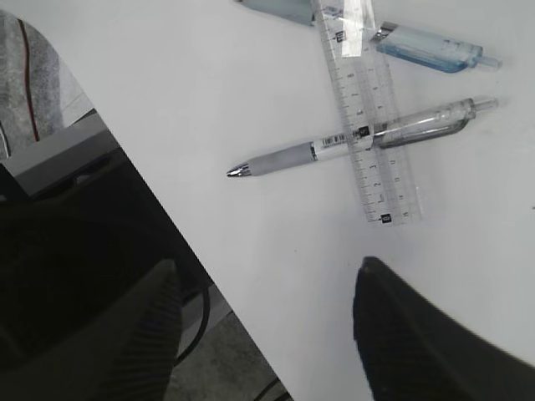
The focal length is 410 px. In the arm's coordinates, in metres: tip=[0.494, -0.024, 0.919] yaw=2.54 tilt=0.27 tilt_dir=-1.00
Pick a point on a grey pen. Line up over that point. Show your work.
Grey pen: pixel (351, 140)
Going straight down, the gripper lands at: (313, 163)
Offset right in the picture ≈ 0.021 m
Offset up in the picture ≈ 0.014 m
Picture right, in the arm's axes = (cos(yaw), sin(yaw)) = (cos(2.54), sin(2.54)) = (-0.824, 0.566)
Picture up, in the arm's axes = (-sin(yaw), cos(yaw)) = (-0.566, -0.824)
Move = offset right * picture right + offset up * picture up = 0.021 * (-0.824, 0.566) + 0.014 * (-0.566, -0.824) = (-0.025, 0.000) m
New position = tip + move = (0.494, -0.024) + (-0.025, 0.000) = (0.469, -0.024) m
Length of the move = sqrt((-0.025)^2 + 0.000^2) = 0.025 m
Lined up already (within 0.02 m)? 0.025 >= 0.02, so no
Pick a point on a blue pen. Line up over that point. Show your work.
Blue pen: pixel (435, 49)
Going straight down, the gripper lands at: (313, 163)
Offset right in the picture ≈ 0.058 m
Offset up in the picture ≈ 0.062 m
Picture right, in the arm's axes = (cos(yaw), sin(yaw)) = (cos(2.54), sin(2.54)) = (-0.824, 0.566)
Picture up, in the arm's axes = (-sin(yaw), cos(yaw)) = (-0.566, -0.824)
Move = offset right * picture right + offset up * picture up = 0.058 * (-0.824, 0.566) + 0.062 * (-0.566, -0.824) = (-0.083, -0.018) m
New position = tip + move = (0.494, -0.024) + (-0.083, -0.018) = (0.411, -0.042) m
Length of the move = sqrt((-0.083)^2 + (-0.018)^2) = 0.085 m
Lined up already (within 0.02 m)? 0.085 >= 0.02, so no
